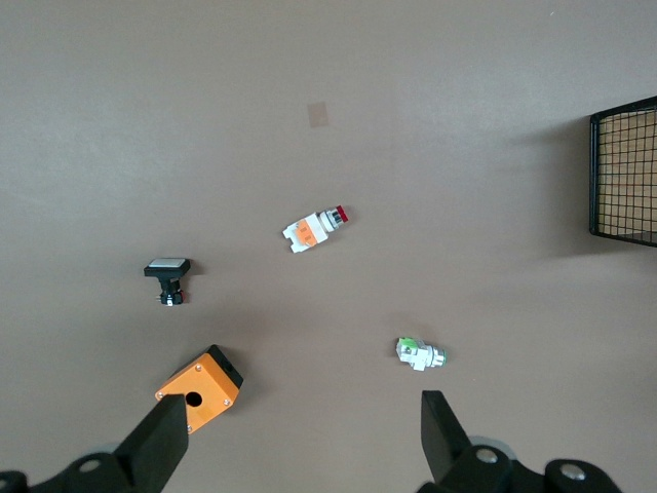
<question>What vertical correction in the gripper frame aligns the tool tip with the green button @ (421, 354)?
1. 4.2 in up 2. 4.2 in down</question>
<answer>2. 4.2 in down</answer>
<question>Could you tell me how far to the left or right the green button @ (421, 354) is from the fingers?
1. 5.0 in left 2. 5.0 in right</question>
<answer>2. 5.0 in right</answer>
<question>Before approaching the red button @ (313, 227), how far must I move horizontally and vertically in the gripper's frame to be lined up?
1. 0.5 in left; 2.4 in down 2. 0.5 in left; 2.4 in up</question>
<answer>2. 0.5 in left; 2.4 in up</answer>
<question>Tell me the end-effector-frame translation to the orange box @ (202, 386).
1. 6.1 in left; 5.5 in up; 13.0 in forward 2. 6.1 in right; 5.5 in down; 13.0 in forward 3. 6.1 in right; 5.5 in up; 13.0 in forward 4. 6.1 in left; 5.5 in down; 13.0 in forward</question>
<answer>4. 6.1 in left; 5.5 in down; 13.0 in forward</answer>
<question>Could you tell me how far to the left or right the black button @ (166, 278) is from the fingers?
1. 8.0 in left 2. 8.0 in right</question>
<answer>1. 8.0 in left</answer>
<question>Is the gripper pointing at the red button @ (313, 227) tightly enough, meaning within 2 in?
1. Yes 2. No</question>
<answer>2. No</answer>
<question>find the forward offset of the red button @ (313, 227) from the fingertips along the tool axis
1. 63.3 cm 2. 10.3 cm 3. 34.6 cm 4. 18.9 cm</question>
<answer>3. 34.6 cm</answer>
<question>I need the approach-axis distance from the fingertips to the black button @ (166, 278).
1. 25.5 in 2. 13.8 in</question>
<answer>2. 13.8 in</answer>
